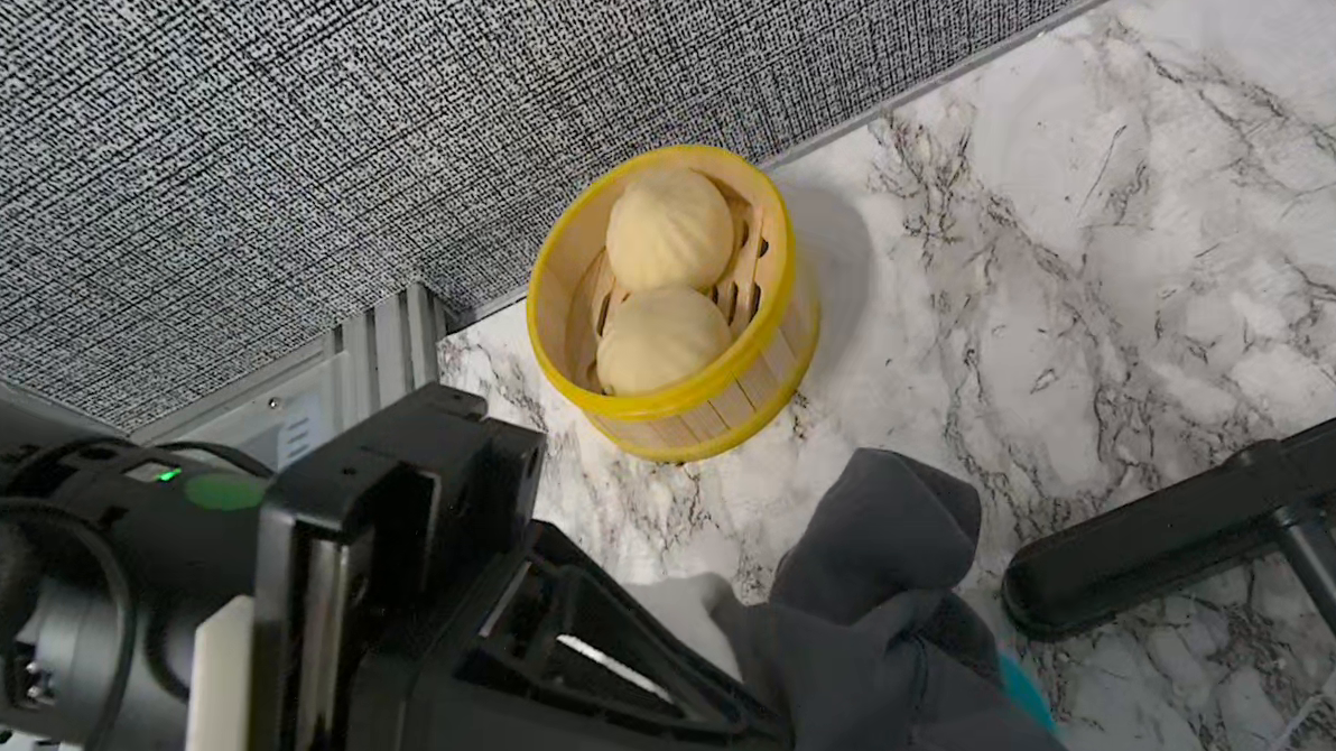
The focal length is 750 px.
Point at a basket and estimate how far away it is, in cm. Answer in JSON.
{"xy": [695, 418], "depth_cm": 40.7}
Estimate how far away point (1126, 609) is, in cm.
33.9
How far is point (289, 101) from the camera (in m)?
0.444
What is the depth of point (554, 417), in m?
0.488
